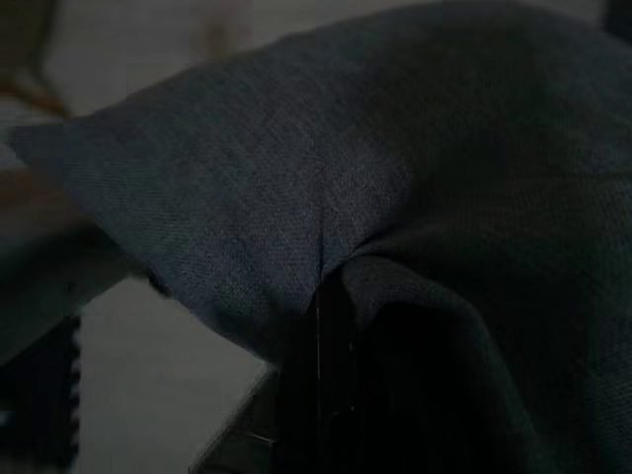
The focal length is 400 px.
Query: Can you tell me which is farther away, the surface at (73, 65) or the point at (327, 178)? Use a full sentence.
Result: Depth comparison of the surface at (73, 65) and the point at (327, 178): the farther is the surface at (73, 65).
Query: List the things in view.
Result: A piece of dark greyish-blue cloth, a dark gripper pinching it, and a blurry pale surface with some dark and brownish objects behind.
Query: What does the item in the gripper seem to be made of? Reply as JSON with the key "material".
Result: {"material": "woven fabric"}
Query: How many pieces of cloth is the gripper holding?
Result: Just one
Query: Estimate the camera's range to the surface at (220, 284). (Unit: cm) Use a full sentence.
Result: Seen from the camera, the surface at (220, 284) lies at a depth of 9.4 cm.
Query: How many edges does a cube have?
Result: Twelve edges
